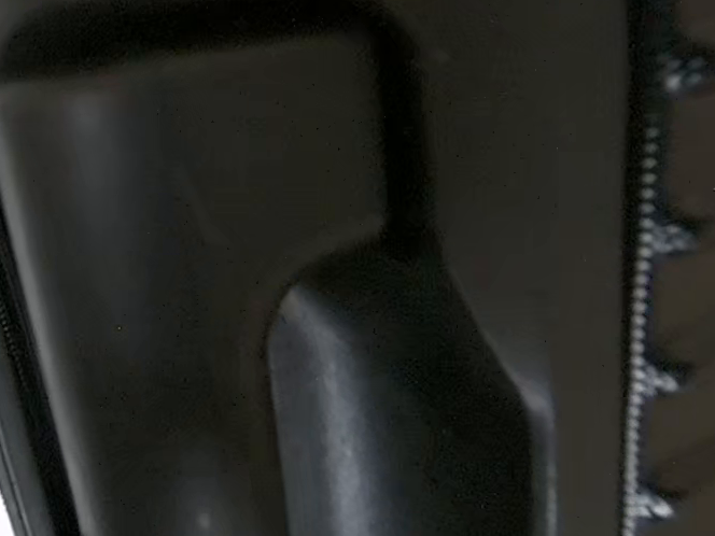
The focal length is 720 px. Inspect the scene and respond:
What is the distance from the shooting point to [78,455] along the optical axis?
0.295 ft

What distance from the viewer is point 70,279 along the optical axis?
79 mm

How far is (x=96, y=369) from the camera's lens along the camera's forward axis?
0.273 ft

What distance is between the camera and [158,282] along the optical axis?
0.259ft

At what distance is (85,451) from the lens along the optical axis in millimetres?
89

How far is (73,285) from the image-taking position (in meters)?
0.08

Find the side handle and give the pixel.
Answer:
[230,237]

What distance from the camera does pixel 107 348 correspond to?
8.2 cm
